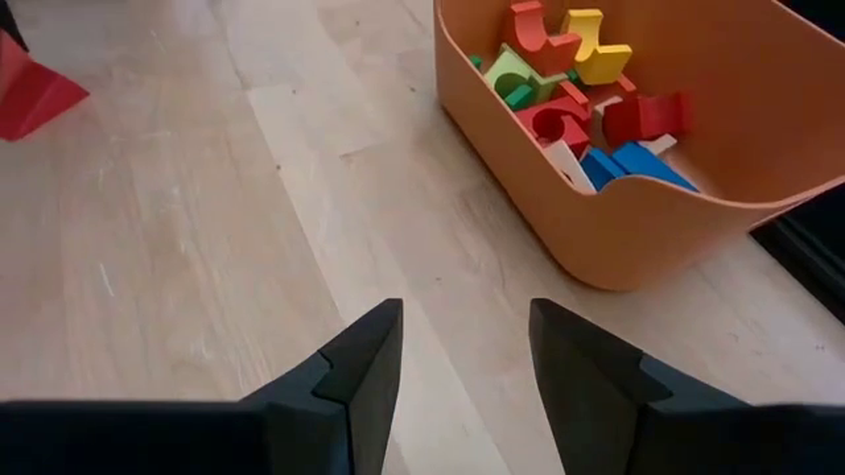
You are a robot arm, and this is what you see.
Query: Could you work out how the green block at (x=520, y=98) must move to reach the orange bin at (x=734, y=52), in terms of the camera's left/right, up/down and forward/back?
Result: 0.139 m to the right / 0.019 m up / 0.041 m back
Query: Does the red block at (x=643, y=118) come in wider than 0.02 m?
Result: yep
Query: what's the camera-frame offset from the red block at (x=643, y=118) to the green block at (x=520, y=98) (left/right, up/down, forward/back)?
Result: 0.084 m to the left / 0.022 m up / 0.024 m forward
